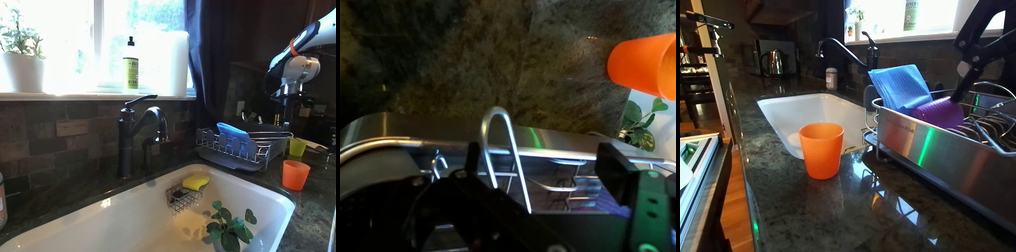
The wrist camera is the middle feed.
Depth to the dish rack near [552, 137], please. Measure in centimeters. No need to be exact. 24 cm.
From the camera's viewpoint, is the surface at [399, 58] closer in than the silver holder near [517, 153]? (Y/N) N.
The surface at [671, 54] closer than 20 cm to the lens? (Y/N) N.
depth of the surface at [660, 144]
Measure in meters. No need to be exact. 0.83 m.
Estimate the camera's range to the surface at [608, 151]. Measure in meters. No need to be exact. 0.15 m.
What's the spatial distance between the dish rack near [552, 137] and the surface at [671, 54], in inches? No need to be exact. 8 in.
